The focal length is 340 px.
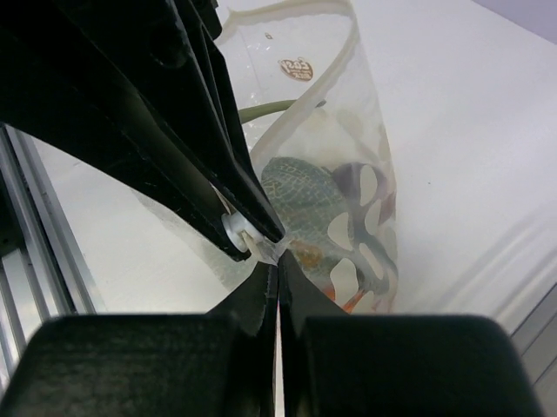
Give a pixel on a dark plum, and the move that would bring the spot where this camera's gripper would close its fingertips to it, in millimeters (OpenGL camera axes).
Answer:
(348,178), offset (81, 60, -257)

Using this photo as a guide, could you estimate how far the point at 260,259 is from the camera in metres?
0.128

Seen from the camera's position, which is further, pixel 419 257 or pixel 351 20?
pixel 351 20

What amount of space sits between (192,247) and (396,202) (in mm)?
239

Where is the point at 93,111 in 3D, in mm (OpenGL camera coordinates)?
(-44, 23, -78)

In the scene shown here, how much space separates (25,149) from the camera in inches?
19.01

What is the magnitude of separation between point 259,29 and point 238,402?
0.615 meters

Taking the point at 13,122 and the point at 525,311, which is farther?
the point at 525,311

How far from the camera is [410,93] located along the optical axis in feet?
1.550

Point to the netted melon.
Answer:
(293, 193)

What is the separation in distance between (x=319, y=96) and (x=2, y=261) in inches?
17.67

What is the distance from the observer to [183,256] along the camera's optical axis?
384mm

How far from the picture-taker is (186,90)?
8.2 cm

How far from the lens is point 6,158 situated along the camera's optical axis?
47.3 cm

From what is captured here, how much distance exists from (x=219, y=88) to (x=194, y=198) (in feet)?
0.151

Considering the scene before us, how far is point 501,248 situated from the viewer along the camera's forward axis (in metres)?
0.358

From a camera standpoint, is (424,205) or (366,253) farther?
(424,205)

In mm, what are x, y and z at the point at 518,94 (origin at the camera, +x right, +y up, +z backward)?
(320, 160, -456)

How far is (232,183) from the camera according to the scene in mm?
106
